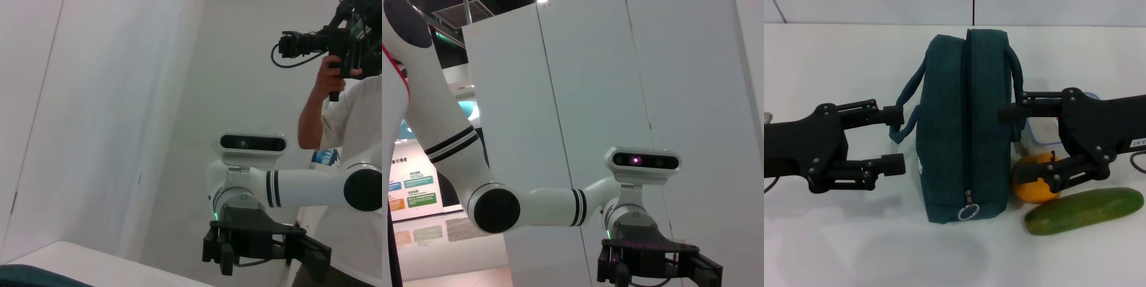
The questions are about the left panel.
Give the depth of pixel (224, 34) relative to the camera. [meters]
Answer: Depth: 1.778 m.
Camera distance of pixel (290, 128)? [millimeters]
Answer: The depth is 1759 mm.
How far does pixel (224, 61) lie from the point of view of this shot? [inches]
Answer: I'd estimate 70.1 in.
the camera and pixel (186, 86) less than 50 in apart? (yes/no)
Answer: No
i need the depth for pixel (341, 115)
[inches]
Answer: Somewhere near 41.1 in.
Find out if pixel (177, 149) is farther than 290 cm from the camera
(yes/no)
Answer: No
